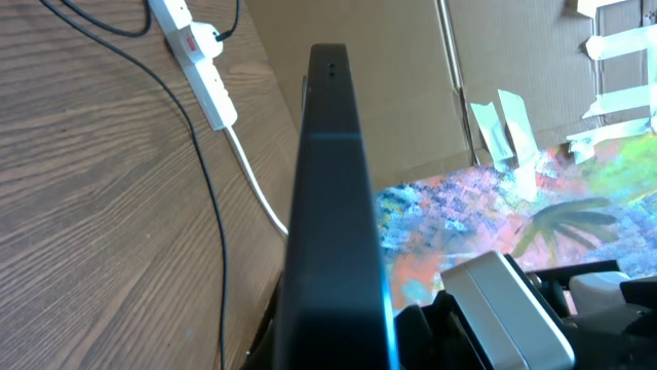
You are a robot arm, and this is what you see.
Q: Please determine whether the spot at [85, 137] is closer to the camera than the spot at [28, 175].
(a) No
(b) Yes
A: (a) No
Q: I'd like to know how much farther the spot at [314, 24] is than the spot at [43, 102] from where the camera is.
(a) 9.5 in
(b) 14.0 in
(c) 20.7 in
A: (c) 20.7 in
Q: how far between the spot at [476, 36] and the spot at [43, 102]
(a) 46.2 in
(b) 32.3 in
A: (b) 32.3 in
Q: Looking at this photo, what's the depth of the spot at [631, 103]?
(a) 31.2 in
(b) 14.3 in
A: (a) 31.2 in
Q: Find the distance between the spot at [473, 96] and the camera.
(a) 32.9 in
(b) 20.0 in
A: (a) 32.9 in
